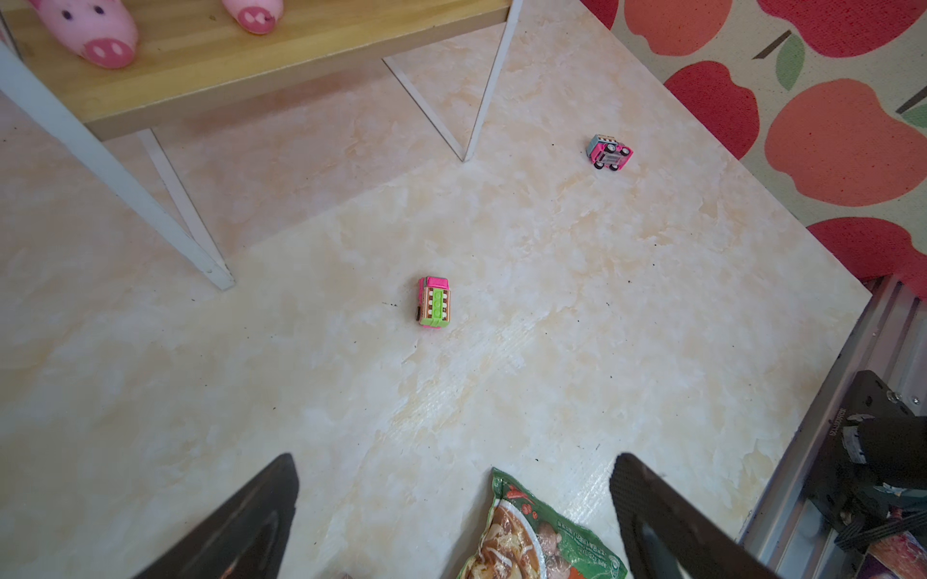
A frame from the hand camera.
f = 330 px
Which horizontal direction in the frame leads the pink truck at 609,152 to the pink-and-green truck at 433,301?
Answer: left
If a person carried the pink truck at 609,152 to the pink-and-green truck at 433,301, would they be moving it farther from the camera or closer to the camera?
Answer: closer
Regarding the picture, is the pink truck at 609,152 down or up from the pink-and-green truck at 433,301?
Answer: up
